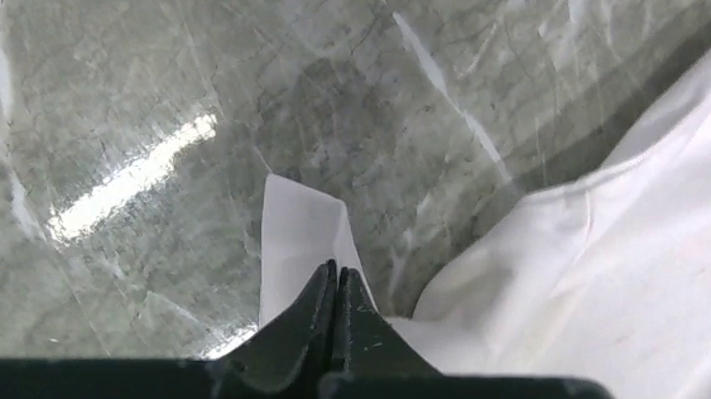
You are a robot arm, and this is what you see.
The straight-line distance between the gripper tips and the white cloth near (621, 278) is 5.4 in.
